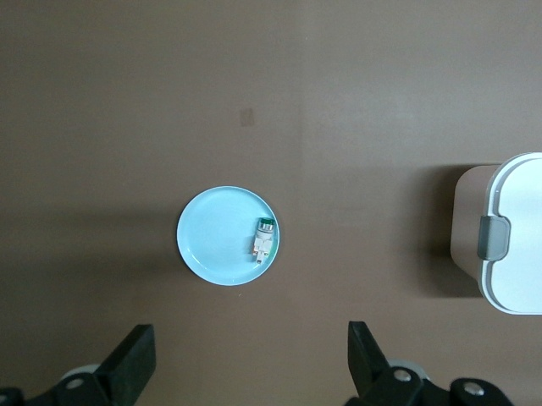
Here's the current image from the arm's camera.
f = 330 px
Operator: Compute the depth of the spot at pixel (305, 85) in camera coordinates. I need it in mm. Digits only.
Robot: 570
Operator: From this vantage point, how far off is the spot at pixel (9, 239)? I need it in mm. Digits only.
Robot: 600
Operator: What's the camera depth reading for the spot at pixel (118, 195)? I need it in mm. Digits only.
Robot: 592
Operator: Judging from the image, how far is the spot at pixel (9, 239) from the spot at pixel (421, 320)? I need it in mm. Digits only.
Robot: 795
